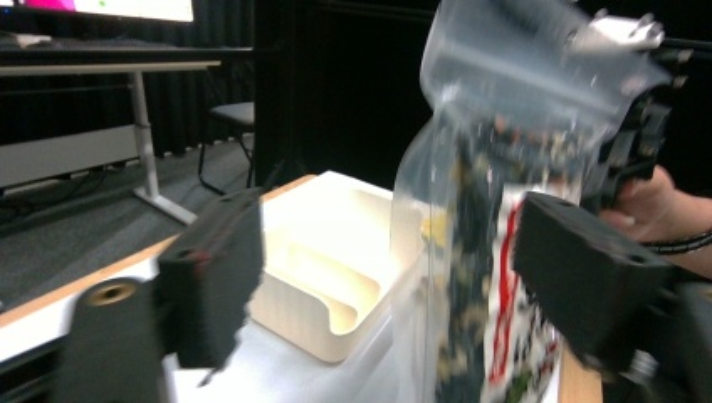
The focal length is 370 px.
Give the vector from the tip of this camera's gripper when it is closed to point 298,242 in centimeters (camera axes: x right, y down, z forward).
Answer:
(-8.0, 4.2, 33.1)

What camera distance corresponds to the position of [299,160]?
152.0cm

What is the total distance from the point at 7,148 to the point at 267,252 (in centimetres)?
152.8

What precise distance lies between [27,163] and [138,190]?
0.520 meters

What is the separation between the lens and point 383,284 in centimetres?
40.1

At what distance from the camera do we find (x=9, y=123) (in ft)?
4.730

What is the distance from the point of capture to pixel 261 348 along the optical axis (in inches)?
14.79

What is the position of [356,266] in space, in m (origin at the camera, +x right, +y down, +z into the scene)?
(0.001, 0.092, 0.525)

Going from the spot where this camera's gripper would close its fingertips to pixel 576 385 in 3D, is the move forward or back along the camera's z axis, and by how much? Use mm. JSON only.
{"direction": "forward", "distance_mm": 269}

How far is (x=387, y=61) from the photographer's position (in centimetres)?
119.4

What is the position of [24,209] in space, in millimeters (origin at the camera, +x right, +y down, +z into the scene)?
(-1527, 32, 1663)

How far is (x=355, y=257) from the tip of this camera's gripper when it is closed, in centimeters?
43.4

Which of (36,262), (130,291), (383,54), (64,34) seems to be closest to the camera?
(130,291)

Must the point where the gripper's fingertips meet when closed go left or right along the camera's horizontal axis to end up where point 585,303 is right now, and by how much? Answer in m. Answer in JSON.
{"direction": "right", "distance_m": 0.037}

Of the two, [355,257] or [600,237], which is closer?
[600,237]

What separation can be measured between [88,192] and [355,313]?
2.082 metres

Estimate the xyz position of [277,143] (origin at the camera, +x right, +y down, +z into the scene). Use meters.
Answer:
(-0.340, -0.254, 1.583)

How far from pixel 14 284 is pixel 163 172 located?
1.049 meters

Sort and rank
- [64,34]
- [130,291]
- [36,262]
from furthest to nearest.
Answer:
[64,34], [36,262], [130,291]

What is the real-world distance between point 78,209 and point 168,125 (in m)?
0.795

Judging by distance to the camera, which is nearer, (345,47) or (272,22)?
(345,47)

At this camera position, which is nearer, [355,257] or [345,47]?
[355,257]

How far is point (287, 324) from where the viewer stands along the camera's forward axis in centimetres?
36.7

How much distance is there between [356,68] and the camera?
127.6 cm

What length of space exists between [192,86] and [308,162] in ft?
4.247

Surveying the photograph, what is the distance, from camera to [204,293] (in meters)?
0.069

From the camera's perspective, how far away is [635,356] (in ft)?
0.228
